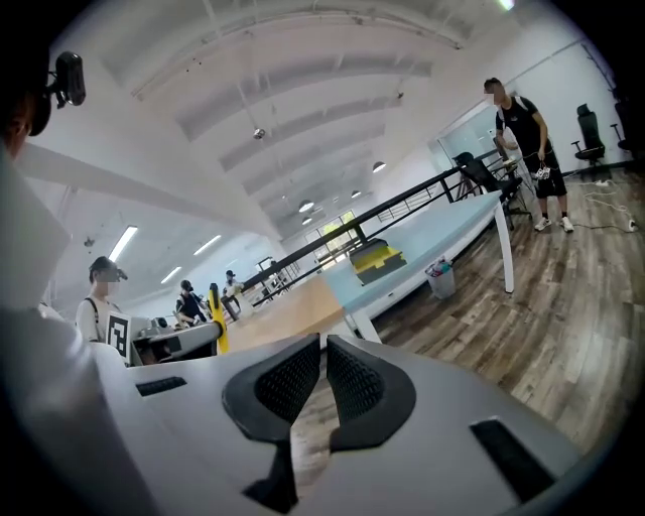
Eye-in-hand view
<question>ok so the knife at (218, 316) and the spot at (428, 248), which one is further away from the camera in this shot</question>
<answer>The spot at (428, 248) sits farther back.</answer>
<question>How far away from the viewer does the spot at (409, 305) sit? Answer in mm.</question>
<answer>Roughly 1368 mm from the viewpoint.</answer>
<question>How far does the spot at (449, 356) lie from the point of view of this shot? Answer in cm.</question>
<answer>The depth is 66.7 cm.</answer>
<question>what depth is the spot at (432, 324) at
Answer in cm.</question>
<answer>Somewhere near 98.8 cm.</answer>
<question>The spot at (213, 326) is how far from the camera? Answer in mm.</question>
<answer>177 mm.</answer>
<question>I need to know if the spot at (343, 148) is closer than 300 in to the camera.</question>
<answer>Yes</answer>
